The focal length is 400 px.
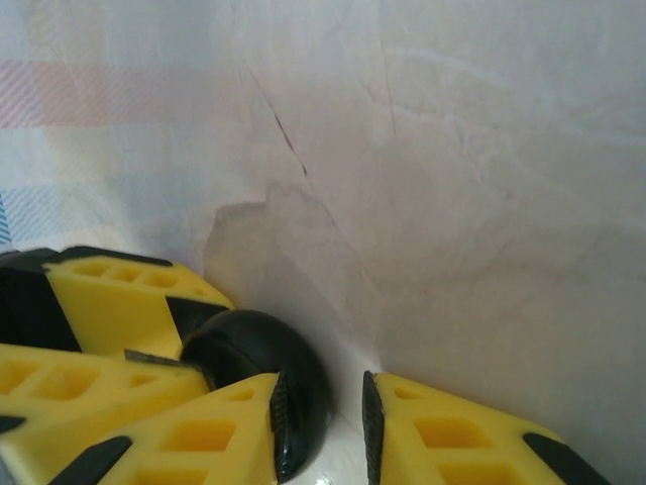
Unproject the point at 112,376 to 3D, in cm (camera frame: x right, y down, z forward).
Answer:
(-4.6, 3.0, 8.9)

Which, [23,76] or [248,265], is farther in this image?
[23,76]

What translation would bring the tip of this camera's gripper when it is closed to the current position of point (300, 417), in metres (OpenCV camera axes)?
(-0.006, 0.007, 0.002)

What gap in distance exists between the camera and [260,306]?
0.406 ft

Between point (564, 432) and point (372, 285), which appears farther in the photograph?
point (372, 285)

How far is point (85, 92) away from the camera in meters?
0.191

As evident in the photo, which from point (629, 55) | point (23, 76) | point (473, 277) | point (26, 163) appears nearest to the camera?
point (629, 55)

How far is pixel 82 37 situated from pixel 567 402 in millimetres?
219

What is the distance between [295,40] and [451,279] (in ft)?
0.200

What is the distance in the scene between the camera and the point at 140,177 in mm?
166

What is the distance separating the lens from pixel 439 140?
0.069 meters

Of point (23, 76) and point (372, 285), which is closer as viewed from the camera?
point (372, 285)

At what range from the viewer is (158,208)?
161 millimetres

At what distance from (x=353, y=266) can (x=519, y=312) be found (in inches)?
1.42

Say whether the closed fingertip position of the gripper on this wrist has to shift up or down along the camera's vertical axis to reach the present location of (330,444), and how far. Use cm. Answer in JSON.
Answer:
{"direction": "down", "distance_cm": 2.3}

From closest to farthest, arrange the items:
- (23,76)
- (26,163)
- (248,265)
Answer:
(248,265) → (23,76) → (26,163)

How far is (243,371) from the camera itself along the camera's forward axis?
0.101 meters

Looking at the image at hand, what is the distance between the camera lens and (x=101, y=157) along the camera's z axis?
196 mm

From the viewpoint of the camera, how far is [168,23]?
0.402 ft

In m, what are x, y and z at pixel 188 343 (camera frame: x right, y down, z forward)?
(-0.037, 0.029, 0.114)

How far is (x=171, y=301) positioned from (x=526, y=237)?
0.102 m

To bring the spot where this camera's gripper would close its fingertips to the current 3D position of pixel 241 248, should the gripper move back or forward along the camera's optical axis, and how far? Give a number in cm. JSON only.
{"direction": "forward", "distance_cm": 3.0}

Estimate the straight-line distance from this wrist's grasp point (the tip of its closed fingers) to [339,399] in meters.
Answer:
0.016

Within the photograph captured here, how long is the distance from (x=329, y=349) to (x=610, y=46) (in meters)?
0.083

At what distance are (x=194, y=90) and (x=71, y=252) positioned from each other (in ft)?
0.231

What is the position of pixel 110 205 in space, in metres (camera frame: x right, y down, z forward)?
(-0.107, -0.020, 0.204)

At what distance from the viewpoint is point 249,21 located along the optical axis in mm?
96
